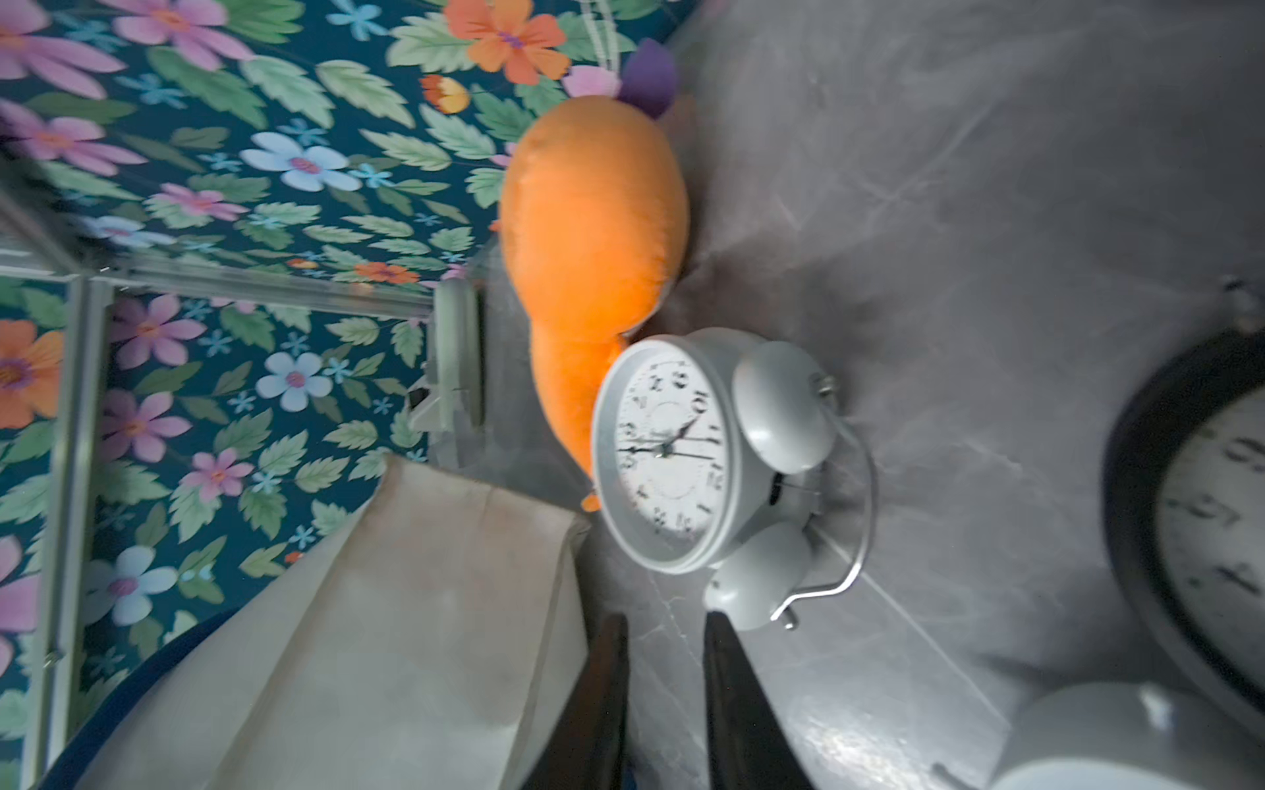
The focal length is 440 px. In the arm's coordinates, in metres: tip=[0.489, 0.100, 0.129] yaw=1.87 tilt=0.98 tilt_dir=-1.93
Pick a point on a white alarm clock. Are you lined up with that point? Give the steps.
White alarm clock: at (718, 426)
Spot straight below the gripper: (884, 542)
Offset right in the picture ≈ -0.039 m
Offset up in the picture ≈ 0.041 m
Picture right, in the arm's axes = (cos(yaw), sin(yaw)) = (cos(1.87), sin(1.87)) = (-0.295, 0.956)
Picture up, in the arm's axes = (-sin(yaw), cos(yaw)) = (-0.956, -0.295)
Move = offset right * picture right + offset up * picture up = -0.039 * (-0.295, 0.956) + 0.041 * (-0.956, -0.295) = (-0.028, -0.049) m
New position = tip + move = (0.489, 0.100) + (-0.028, -0.049) = (0.461, 0.051) m
Distance to move = sqrt((-0.028)^2 + (-0.049)^2) = 0.056 m
Lined up (within 0.02 m)? 0.056 >= 0.02, so no
